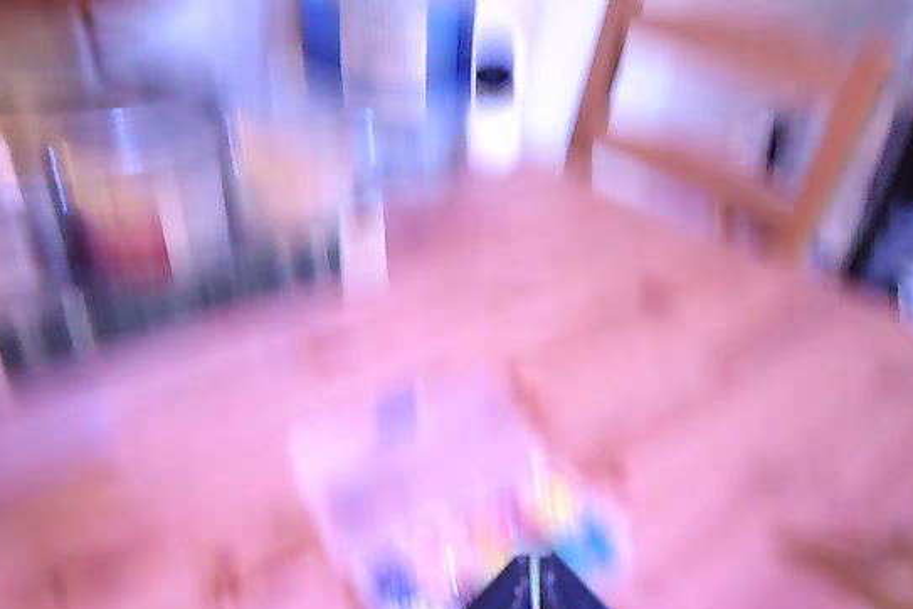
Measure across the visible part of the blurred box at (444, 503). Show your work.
Physical span ≈ 14.4 cm
Edge pixels: (326, 548), (559, 460)
Apparent span = sqrt((559 - 326)^2 + (548 - 460)^2) = 249 px
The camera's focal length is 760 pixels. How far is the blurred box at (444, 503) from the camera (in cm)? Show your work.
Depth = focal length * physical span / apparent span = 760 * 14.4 / 249 = 44.0 cm
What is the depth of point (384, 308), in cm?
57.0
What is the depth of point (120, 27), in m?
0.58
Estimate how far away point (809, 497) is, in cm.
44.9
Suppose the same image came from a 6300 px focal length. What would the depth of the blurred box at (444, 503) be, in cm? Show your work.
Depth = focal length * physical span / apparent span = 6300 * 14.4 / 249 = 364.3 cm
